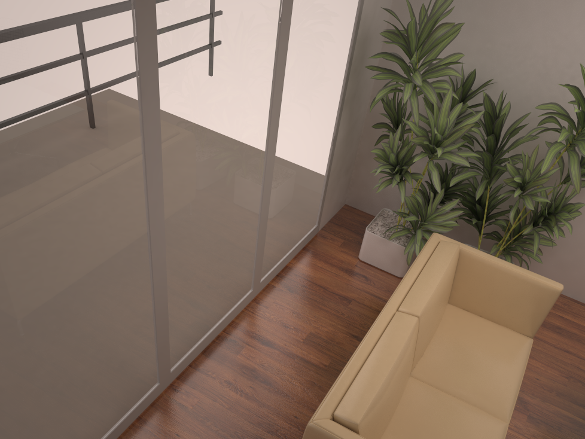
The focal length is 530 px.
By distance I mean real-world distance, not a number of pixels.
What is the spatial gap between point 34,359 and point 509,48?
3564 mm

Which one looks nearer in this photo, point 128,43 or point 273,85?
point 128,43

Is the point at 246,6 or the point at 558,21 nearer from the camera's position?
the point at 246,6

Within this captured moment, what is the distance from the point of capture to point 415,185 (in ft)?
15.3

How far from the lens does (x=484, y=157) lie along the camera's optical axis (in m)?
3.59

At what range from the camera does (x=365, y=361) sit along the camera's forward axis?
8.38 feet

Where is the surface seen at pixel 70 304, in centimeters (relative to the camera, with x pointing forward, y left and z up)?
(211, 90, -35)

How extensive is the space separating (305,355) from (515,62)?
99.9 inches

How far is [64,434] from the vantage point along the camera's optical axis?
241 cm

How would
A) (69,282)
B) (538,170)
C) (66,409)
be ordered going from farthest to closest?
(538,170), (66,409), (69,282)

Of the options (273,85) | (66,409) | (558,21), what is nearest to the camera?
(66,409)

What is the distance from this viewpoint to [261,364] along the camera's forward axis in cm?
343

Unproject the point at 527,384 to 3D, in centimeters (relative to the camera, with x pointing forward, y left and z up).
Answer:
(358, -163, -114)

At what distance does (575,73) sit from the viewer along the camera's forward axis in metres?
3.70

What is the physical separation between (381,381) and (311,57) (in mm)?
1924

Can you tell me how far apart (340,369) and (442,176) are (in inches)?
69.1

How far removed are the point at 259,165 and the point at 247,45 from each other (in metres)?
0.78

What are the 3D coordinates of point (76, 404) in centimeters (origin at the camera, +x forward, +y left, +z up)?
(241, 102, -87)

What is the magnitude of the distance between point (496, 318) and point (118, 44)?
2810mm

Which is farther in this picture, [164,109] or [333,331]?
[333,331]

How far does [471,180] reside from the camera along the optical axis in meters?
4.40

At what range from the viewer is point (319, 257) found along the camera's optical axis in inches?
174

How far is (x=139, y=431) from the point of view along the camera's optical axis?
293cm
